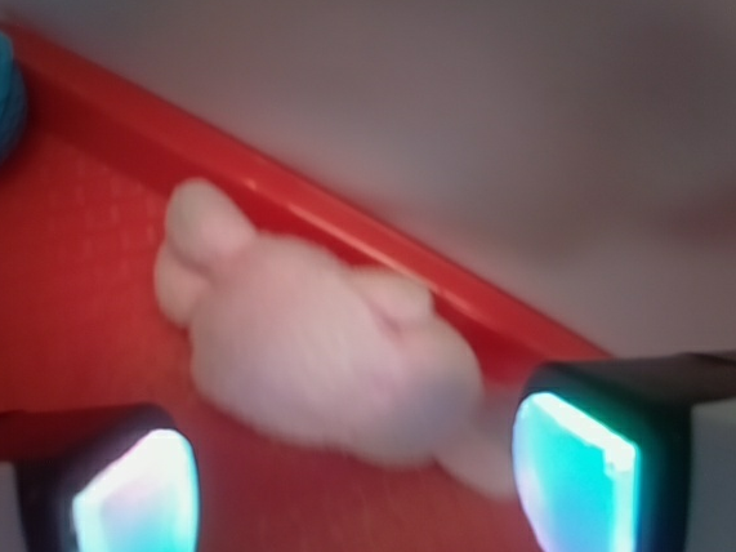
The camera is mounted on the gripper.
> Check whether the distance from the camera to the spot at pixel 273,364 exceeds 100 millimeters.
no
> how far between the spot at pixel 391,532 and the spot at pixel 166,337
approx. 76 millimeters
> Say the depth of the spot at pixel 391,532.
approx. 107 millimeters
> Guess how far the spot at pixel 400,377 is from the lens.
approx. 83 millimeters
> Answer this for the image: the spot at pixel 166,337 closer to the camera than the spot at pixel 254,375?
no
> What is the depth value of the spot at pixel 384,392?
approx. 83 millimeters
> Tell me if the spot at pixel 306,339 is beyond 140 millimeters from the camera.
no
